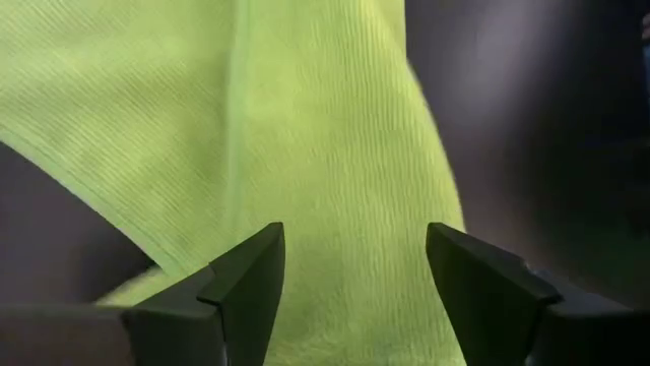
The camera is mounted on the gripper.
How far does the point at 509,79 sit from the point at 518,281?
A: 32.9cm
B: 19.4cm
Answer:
B: 19.4cm
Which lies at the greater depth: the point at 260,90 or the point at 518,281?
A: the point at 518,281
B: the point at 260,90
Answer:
B: the point at 260,90
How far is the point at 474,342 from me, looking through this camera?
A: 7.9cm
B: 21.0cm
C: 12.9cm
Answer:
A: 7.9cm
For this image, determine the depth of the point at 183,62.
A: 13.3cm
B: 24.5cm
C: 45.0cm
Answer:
A: 13.3cm
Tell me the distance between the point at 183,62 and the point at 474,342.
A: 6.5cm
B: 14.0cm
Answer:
B: 14.0cm
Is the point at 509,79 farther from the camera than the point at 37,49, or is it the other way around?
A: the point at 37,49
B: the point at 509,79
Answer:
B: the point at 509,79
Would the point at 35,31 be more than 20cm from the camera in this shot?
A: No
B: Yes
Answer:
A: No
